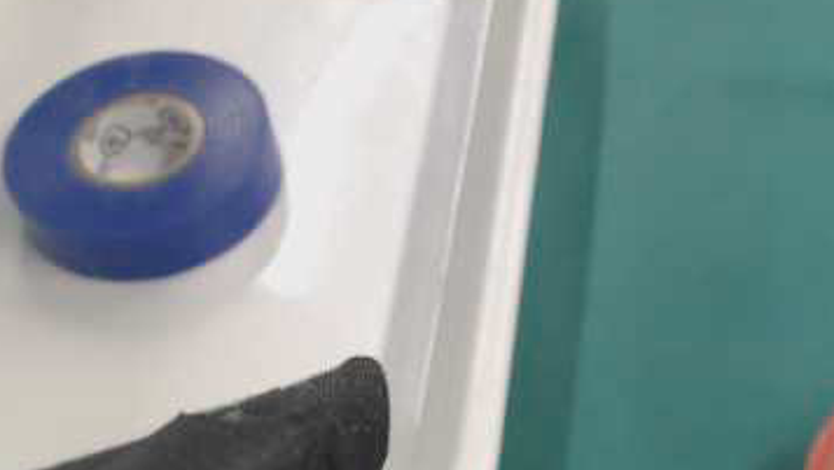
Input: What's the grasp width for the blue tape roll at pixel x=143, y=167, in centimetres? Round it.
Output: 7 centimetres
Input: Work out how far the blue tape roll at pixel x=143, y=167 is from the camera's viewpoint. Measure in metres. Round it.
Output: 0.44 metres
